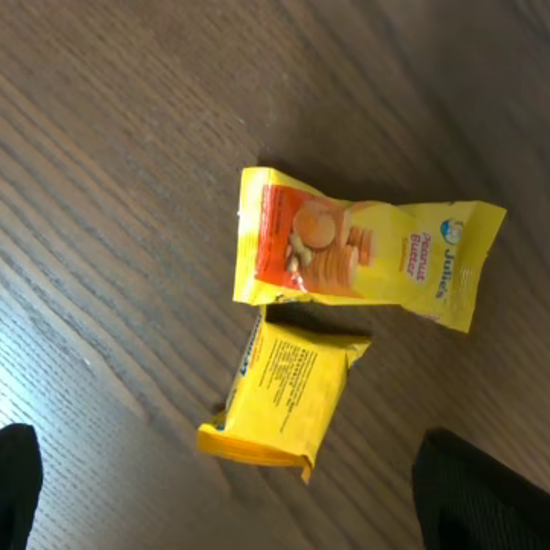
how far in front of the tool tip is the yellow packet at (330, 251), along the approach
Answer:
0.139 metres
